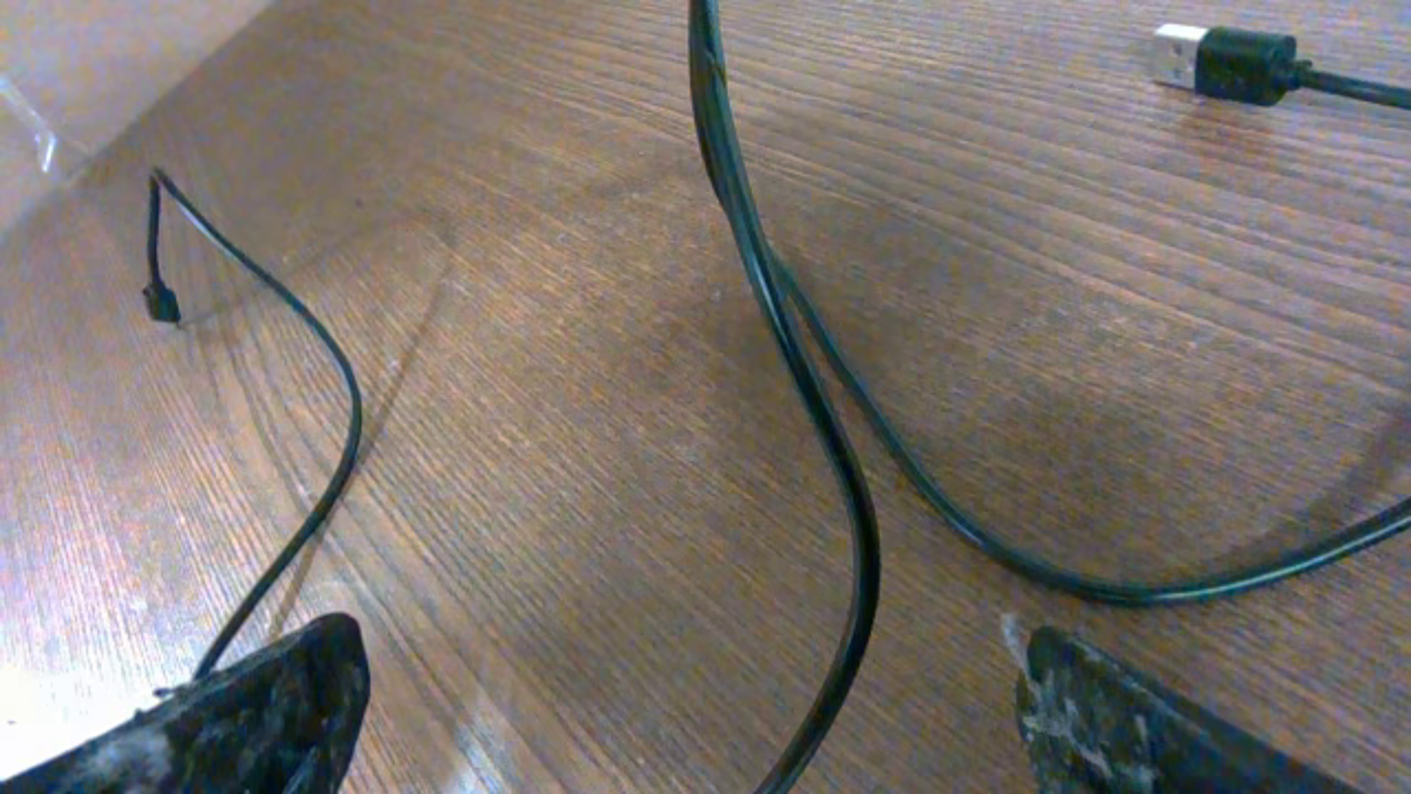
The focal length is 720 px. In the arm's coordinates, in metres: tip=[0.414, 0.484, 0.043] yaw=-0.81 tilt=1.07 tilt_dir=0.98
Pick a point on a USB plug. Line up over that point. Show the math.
USB plug: pixel (1224, 60)
Going straight down, the gripper lands at: (794, 719)
Offset right in the image ≈ 0.113 m
Offset up in the image ≈ 0.129 m
Image right, in the arm's axes = (cos(yaw), sin(yaw)) = (cos(-0.81), sin(-0.81)) = (0.689, -0.724)
Image up, in the arm's axes = (-sin(yaw), cos(yaw)) = (0.724, 0.689)
Move = offset right × image right + offset up × image up = 0.113 × (0.689, -0.724) + 0.129 × (0.724, 0.689) = (0.171, 0.007) m
Target = tip + move = (0.414, 0.484) + (0.171, 0.007) = (0.585, 0.491) m
Length of the move = √(0.171² + 0.007²) = 0.171 m
Lined up before moving (within 0.02 m)? 0.171 ≥ 0.02, so no
